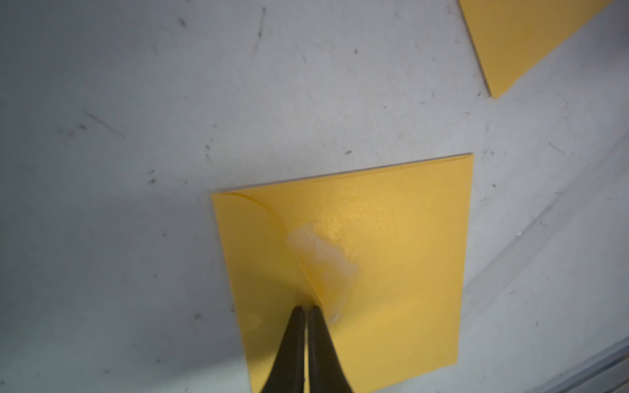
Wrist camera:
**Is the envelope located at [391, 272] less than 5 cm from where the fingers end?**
yes

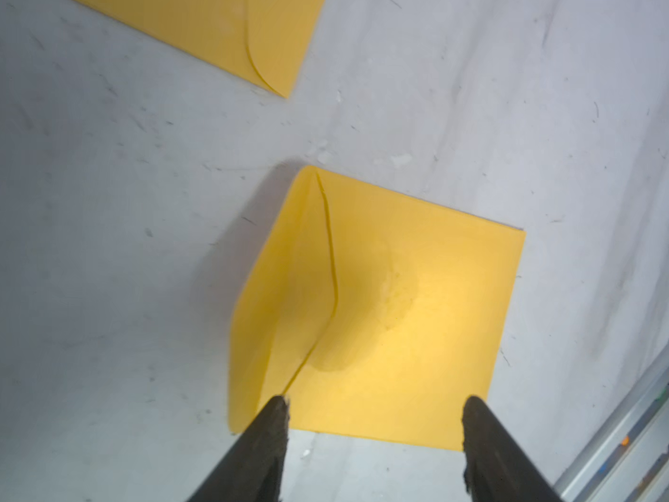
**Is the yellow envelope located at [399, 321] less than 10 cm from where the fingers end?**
yes

